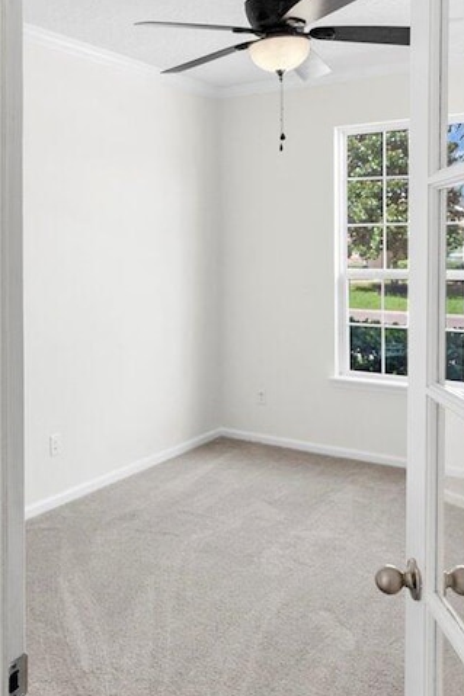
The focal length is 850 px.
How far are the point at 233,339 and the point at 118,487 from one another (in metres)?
1.80

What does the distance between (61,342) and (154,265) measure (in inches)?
46.1

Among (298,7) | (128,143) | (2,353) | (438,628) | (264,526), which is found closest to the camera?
(2,353)

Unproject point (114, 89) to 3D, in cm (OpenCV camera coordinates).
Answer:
(-76, -163, 557)

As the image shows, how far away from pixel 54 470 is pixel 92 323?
0.96m

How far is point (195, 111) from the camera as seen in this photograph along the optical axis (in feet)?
21.4

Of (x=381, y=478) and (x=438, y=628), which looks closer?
(x=438, y=628)

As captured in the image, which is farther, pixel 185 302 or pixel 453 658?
pixel 185 302

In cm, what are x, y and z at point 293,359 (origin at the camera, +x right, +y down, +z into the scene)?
(45, 10, 650)

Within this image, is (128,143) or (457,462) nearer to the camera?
(457,462)

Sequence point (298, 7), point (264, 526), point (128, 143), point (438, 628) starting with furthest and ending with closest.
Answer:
1. point (128, 143)
2. point (264, 526)
3. point (298, 7)
4. point (438, 628)

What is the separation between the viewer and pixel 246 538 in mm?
4501

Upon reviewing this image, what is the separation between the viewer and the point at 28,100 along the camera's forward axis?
15.9 feet

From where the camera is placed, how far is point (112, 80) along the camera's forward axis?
5.55 meters

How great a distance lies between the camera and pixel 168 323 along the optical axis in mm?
6204

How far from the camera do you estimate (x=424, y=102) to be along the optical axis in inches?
51.9

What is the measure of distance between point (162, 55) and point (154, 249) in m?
1.24

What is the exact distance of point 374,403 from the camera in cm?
617

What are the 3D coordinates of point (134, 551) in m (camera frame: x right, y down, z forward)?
(-0.50, 1.05, 4.29)

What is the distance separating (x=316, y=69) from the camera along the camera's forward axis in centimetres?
433

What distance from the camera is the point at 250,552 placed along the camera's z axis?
14.0ft

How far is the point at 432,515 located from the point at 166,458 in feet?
16.4

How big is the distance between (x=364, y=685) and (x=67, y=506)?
262 cm
